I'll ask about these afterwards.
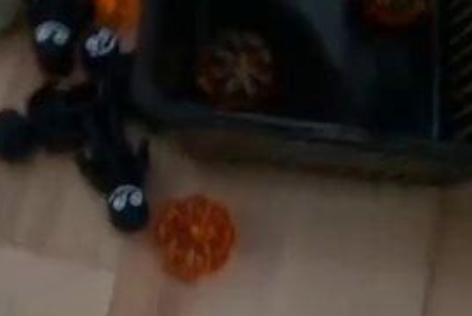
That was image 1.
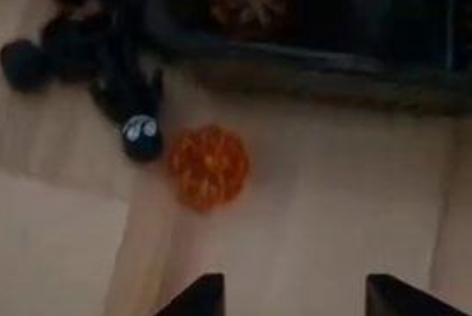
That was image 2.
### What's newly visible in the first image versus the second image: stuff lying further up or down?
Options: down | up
up

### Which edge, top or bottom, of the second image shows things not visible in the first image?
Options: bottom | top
bottom

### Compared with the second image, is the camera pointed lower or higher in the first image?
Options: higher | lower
higher

